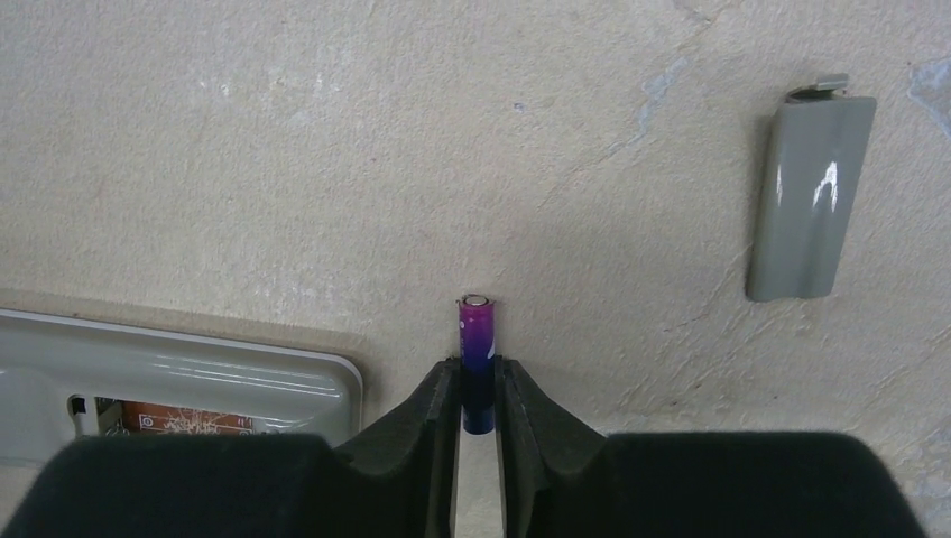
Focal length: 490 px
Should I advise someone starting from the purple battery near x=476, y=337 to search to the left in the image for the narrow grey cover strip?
No.
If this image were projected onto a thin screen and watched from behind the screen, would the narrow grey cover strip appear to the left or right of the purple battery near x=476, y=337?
Left.
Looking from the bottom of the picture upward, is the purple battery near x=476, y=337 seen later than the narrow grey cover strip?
No.
